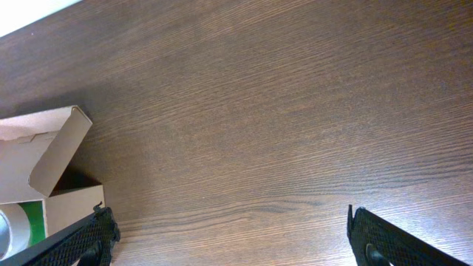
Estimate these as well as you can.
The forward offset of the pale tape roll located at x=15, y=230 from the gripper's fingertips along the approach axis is 7.1 inches.
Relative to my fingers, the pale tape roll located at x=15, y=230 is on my left.
